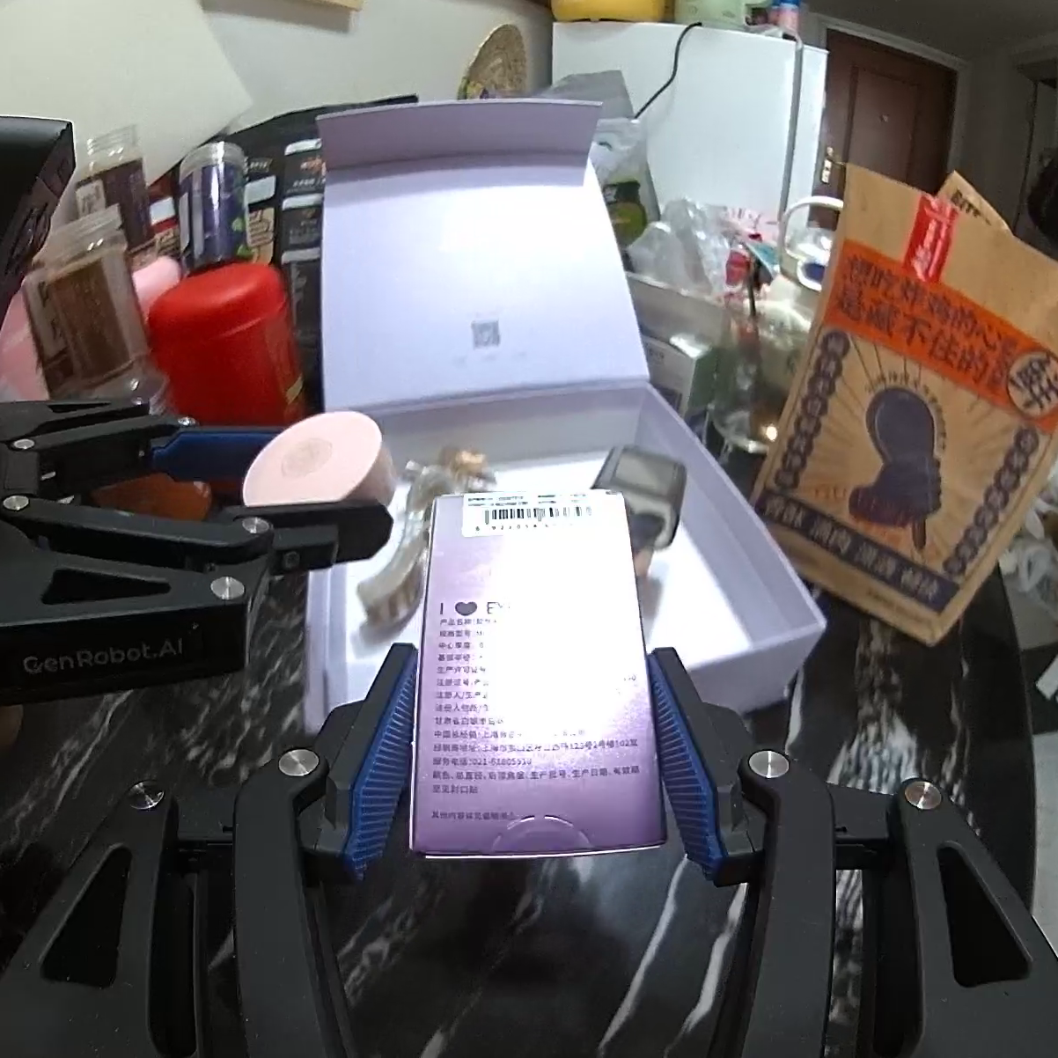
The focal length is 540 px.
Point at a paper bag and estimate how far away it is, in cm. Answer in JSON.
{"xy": [953, 348], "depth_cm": 18.9}
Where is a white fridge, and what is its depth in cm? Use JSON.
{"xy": [733, 130], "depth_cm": 73.5}
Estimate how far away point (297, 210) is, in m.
0.368
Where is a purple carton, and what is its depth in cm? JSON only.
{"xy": [533, 718], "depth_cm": 10.5}
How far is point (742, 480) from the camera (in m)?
0.385
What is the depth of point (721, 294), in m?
0.442
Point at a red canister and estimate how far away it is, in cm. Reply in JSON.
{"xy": [220, 328], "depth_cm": 27.9}
